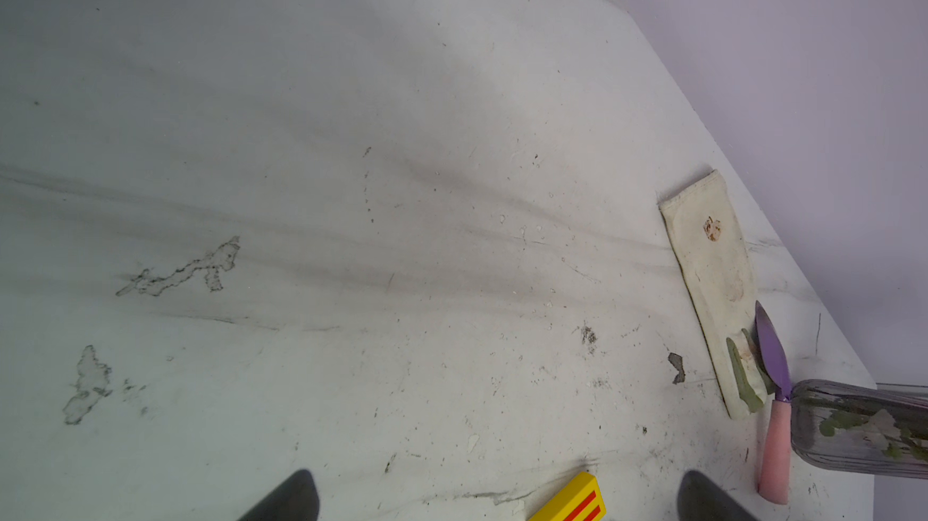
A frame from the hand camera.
Toward which side of the frame must the striped block at (572, 513) be moved to get to the thick pink handle? Say left or right. -> right
To end up at the striped block at (572, 513), does the thick pink handle have to move farther from the camera or closer to it? -> closer
